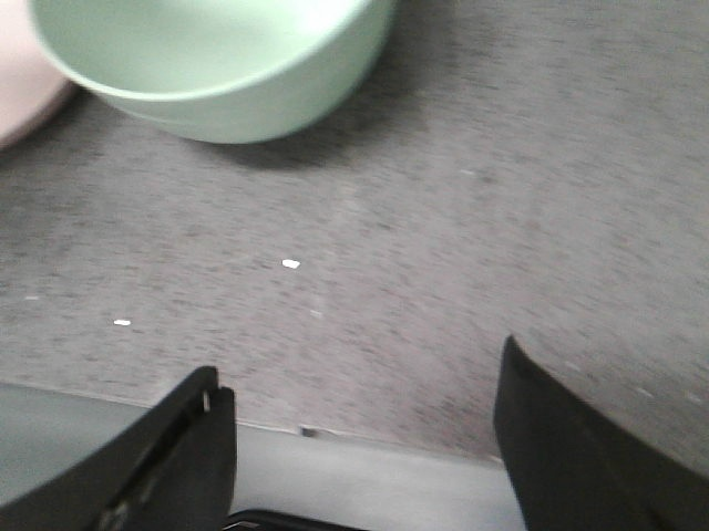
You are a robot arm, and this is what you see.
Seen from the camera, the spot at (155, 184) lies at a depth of 0.34 m.
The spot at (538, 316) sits 0.27 m from the camera.
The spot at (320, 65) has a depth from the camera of 0.24 m.
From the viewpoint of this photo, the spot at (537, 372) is 0.10 m away.
